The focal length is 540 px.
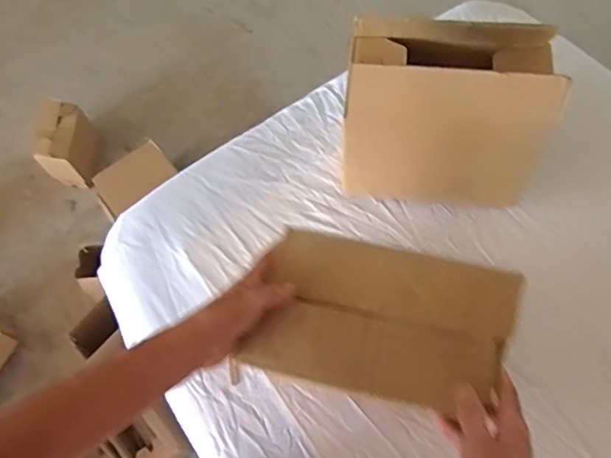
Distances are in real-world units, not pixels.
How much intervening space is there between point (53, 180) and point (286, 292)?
4.082 feet

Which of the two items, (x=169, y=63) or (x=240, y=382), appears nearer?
(x=240, y=382)

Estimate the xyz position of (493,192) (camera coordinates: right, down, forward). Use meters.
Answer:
(0.241, -0.047, 0.699)

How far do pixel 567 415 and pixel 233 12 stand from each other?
5.187 feet

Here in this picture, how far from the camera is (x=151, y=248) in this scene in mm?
747

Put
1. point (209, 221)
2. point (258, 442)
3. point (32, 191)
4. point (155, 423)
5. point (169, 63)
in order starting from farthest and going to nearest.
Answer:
point (169, 63)
point (32, 191)
point (155, 423)
point (209, 221)
point (258, 442)

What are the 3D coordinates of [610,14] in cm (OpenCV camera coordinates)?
(99.2, -69.9, 176.9)

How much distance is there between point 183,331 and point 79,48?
1.63 m

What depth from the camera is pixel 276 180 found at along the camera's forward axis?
79.1cm

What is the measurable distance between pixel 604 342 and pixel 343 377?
0.35 m

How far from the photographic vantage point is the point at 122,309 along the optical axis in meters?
0.74

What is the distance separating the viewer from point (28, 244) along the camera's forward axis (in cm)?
153.1

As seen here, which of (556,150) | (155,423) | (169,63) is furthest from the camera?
(169,63)

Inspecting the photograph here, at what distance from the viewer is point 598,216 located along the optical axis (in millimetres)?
701

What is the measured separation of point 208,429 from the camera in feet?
2.12

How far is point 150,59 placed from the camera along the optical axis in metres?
1.74

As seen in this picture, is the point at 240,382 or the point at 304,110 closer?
the point at 240,382

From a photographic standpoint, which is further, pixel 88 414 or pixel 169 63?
pixel 169 63

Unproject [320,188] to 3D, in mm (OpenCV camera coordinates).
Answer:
(21, -57, 776)

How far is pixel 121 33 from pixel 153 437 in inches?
51.25

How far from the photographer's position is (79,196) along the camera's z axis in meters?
1.54

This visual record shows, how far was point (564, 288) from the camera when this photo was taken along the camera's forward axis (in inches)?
26.71

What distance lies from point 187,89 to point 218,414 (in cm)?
126.7
